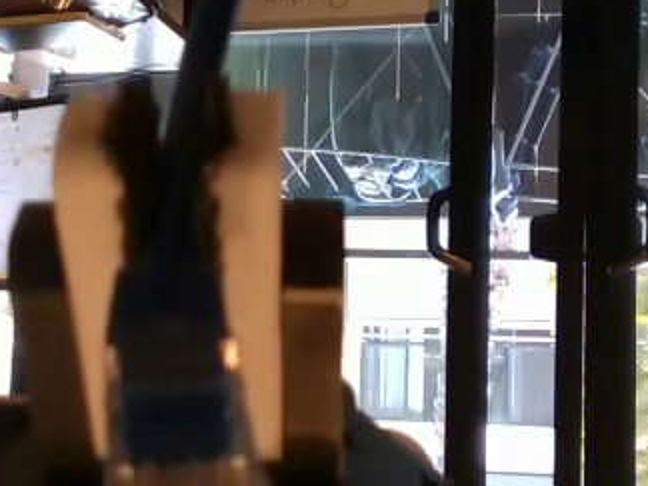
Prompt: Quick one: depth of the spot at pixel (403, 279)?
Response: Approximately 10.4 ft

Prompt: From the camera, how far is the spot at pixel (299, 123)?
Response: Approximately 10.0 ft

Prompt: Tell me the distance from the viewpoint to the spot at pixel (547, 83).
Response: Approximately 9.7 ft

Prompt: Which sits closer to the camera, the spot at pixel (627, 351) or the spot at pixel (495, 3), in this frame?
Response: The spot at pixel (627, 351)

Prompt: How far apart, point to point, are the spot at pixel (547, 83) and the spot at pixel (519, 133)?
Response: Approximately 0.4 ft

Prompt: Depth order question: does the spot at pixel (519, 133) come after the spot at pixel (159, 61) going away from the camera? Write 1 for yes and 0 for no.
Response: 1

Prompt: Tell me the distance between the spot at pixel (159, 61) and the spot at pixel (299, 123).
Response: Approximately 3.1 ft

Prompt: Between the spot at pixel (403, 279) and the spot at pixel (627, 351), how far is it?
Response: Approximately 2.7 ft

